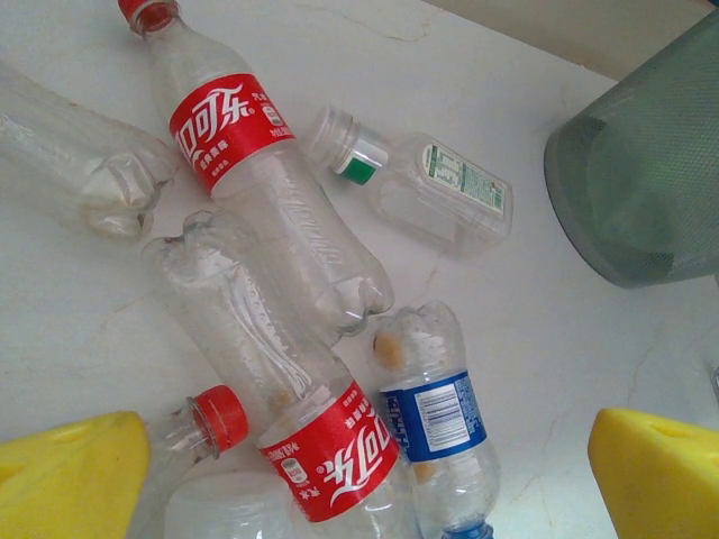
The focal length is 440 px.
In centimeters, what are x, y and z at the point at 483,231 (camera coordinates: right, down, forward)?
(9.0, -2.7, 32.2)

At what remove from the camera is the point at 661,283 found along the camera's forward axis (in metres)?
0.480

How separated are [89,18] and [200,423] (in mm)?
262

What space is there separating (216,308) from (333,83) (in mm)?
234

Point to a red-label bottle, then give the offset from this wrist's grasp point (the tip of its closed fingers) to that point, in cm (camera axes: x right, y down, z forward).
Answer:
[327, 450], offset (-1.7, 5.1, 11.4)

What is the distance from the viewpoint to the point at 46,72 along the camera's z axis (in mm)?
254

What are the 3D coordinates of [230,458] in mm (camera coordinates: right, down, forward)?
(-71, 104, 240)

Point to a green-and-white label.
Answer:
(463,177)

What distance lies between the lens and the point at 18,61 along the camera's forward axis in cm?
24.9

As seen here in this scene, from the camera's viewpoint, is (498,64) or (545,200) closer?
(545,200)

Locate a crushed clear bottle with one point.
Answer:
(79, 168)

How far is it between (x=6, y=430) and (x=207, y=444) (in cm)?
9.1

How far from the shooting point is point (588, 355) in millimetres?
419

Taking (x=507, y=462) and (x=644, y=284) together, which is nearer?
(x=507, y=462)

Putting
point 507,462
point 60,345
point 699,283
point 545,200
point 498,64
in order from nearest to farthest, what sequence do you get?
point 60,345 → point 507,462 → point 545,200 → point 498,64 → point 699,283

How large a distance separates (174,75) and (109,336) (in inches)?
5.64

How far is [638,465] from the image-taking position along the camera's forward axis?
79 mm

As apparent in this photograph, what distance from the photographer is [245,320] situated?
216mm

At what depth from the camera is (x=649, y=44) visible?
0.600 meters

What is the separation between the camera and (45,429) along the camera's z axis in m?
0.205

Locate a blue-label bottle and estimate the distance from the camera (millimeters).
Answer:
(438,417), 250 millimeters
